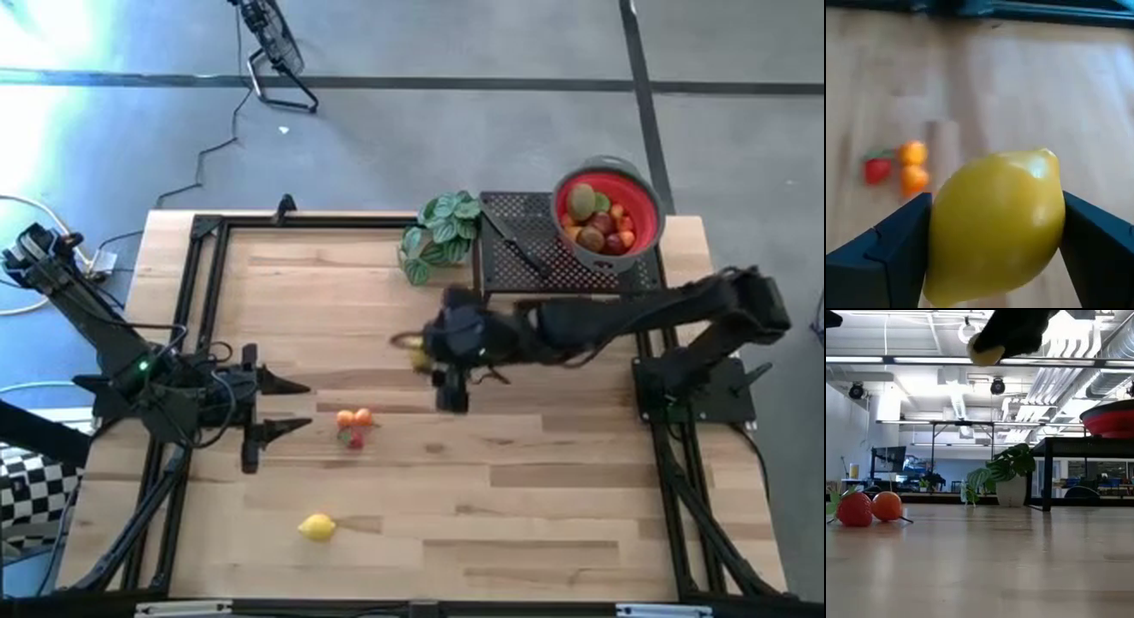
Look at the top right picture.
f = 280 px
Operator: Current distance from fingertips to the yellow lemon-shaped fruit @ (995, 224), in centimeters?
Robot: 3.2 cm
